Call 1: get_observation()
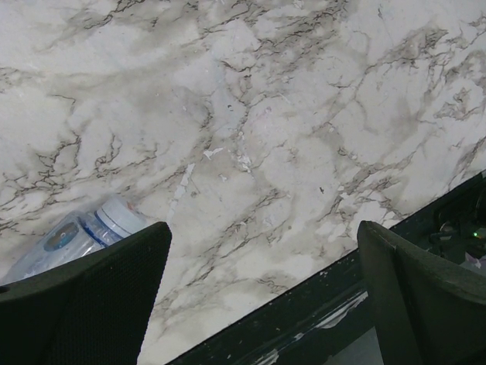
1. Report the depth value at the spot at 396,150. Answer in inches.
About 15.3 inches from the camera.
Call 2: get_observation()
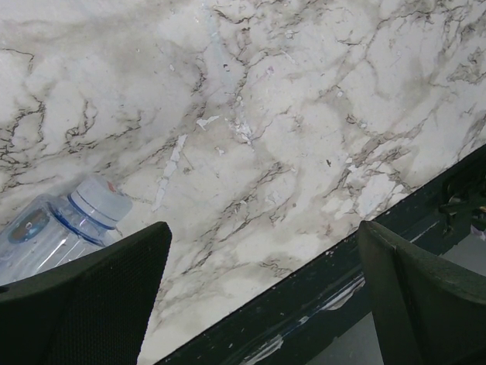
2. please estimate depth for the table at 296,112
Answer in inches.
Roughly 11.5 inches.
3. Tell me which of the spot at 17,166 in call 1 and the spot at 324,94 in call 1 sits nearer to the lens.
the spot at 17,166 in call 1
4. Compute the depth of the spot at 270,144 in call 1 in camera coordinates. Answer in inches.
Depth: 12.8 inches.
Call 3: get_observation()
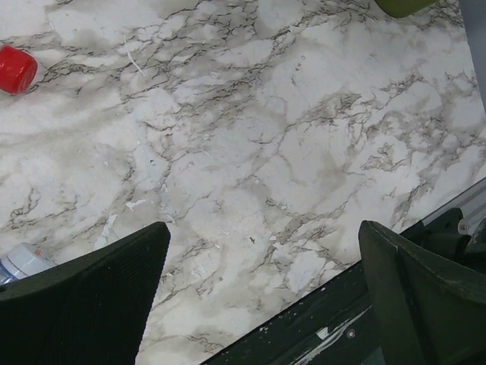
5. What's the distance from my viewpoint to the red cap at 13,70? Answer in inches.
I'd estimate 10.1 inches.
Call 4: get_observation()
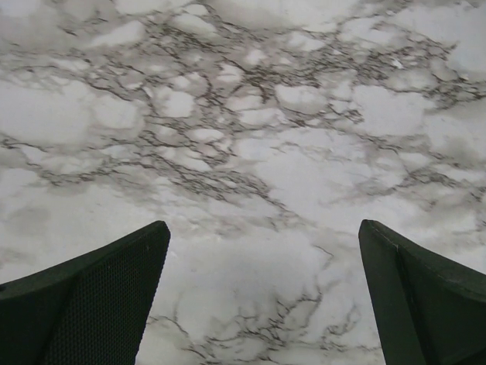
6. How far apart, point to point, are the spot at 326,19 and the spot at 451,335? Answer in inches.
Just about 10.1 inches.
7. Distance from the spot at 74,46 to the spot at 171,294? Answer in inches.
About 7.7 inches, straight-line.
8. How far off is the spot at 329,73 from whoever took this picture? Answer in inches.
It's about 10.0 inches away.
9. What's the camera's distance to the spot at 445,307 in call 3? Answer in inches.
Looks like 2.8 inches.
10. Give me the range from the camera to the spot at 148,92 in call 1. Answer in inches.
10.8 inches from the camera.
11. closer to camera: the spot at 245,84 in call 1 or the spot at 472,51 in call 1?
The spot at 245,84 in call 1 is closest.
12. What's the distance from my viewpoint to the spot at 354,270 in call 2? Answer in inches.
The camera is 14.9 inches from the spot at 354,270 in call 2.
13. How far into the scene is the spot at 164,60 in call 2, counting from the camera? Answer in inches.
Around 9.3 inches.
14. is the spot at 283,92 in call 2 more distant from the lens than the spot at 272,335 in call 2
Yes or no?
no
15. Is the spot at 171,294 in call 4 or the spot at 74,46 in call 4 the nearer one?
It's the spot at 171,294 in call 4.
